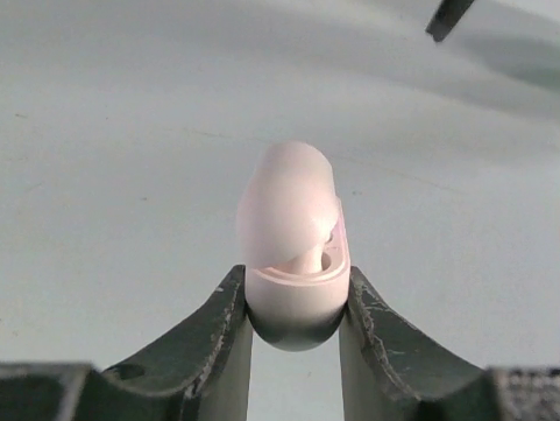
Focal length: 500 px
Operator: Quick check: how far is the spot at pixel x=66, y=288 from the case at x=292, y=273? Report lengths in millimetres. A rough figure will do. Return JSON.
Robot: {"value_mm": 301}
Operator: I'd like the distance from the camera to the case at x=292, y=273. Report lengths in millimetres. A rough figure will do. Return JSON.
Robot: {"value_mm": 108}
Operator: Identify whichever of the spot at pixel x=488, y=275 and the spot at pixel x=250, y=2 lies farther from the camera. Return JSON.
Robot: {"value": "spot at pixel x=250, y=2"}
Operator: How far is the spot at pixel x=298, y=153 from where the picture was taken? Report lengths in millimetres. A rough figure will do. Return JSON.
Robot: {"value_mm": 128}
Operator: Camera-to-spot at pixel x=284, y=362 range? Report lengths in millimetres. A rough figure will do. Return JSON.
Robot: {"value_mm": 353}
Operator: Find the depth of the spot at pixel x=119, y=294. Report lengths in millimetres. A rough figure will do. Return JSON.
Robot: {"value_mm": 365}
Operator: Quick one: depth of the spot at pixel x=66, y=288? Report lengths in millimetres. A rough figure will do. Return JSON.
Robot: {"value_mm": 364}
